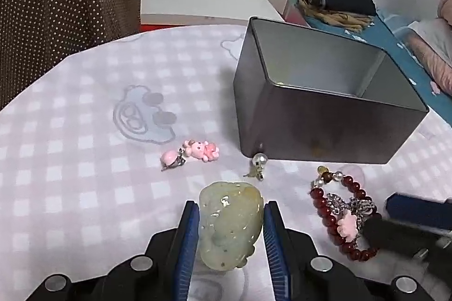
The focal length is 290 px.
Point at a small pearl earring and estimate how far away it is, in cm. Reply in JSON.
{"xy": [259, 163], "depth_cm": 20.1}
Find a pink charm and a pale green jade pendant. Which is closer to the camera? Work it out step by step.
Pink charm: pixel (209, 151), depth ≈ 20.3 cm
Pale green jade pendant: pixel (230, 227), depth ≈ 12.1 cm
Depths: 12.1 < 20.3
Closer to the camera: pale green jade pendant
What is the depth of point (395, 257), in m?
0.174
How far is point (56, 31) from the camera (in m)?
0.475
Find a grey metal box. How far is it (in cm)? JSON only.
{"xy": [323, 108], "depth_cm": 17.8}
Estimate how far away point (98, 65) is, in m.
0.247
